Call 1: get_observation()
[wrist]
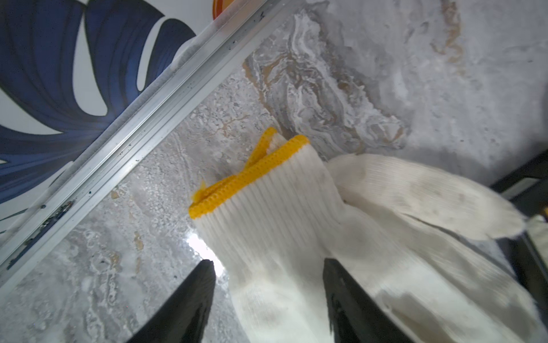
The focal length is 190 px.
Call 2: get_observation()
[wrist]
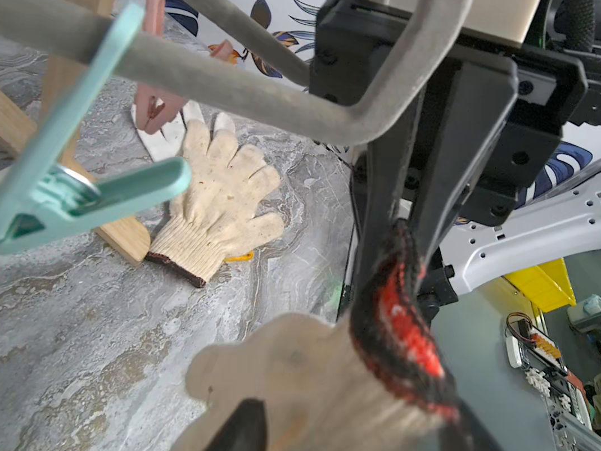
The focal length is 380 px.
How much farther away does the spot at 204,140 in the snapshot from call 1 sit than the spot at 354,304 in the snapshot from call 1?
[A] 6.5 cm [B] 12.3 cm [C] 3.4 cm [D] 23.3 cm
A

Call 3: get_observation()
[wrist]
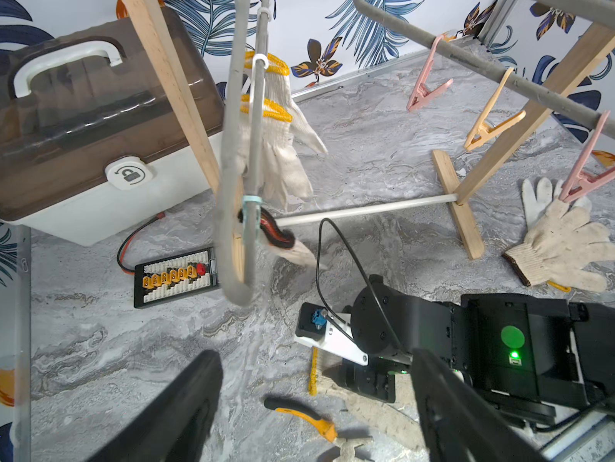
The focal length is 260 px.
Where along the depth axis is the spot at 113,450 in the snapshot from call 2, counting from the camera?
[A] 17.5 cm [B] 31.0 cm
B

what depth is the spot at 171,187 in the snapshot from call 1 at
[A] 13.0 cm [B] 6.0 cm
A

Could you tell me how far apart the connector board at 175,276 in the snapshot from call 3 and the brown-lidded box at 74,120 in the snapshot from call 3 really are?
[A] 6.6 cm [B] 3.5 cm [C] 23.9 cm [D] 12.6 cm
C

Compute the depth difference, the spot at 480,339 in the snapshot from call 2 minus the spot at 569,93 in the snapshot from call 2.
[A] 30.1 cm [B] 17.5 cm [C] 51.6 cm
C

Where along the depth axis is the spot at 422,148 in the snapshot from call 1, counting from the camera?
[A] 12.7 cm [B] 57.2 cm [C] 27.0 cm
A

